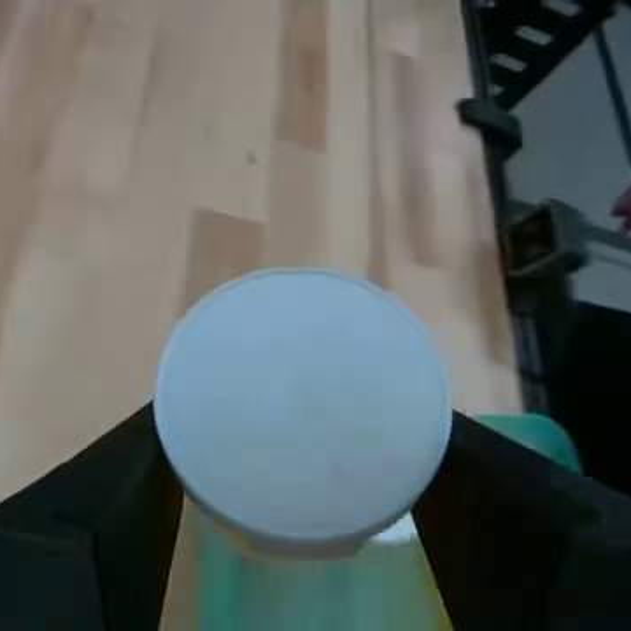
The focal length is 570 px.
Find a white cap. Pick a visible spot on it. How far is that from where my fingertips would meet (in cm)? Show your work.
Where the fingertips would meet: pixel (299, 421), depth ≈ 11.0 cm
White cap: pixel (305, 405), depth ≈ 8.5 cm
Forward = object depth - fingertip depth = 8.5 - 11.0 = -2.5 cm
Right of the fingertips ≈ -0.1 cm
Down from the fingertips ≈ -0.7 cm
Distance = √(forward² + right² + down²) = √((-2.5)² + (-0.1)² + (-0.7)²) = 2.6 cm
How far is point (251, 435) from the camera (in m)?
0.084
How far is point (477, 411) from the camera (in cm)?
37.7
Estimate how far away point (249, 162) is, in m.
0.397
